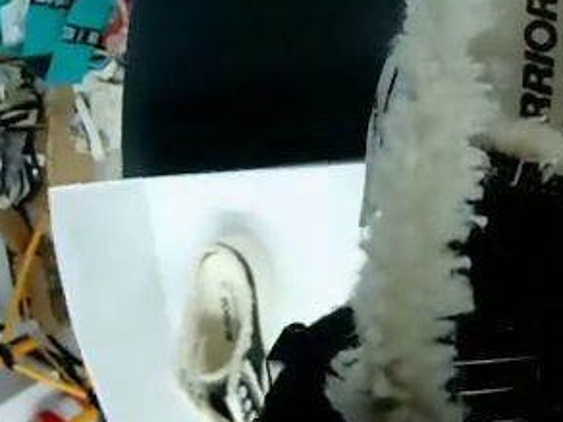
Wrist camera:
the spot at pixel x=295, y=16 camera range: 35.0 cm
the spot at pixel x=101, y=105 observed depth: 136.2 cm
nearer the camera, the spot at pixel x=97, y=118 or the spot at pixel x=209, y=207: The spot at pixel x=209, y=207
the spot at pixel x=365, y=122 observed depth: 34.2 cm
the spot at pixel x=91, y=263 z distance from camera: 36.3 cm
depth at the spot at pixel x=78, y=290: 34.4 cm
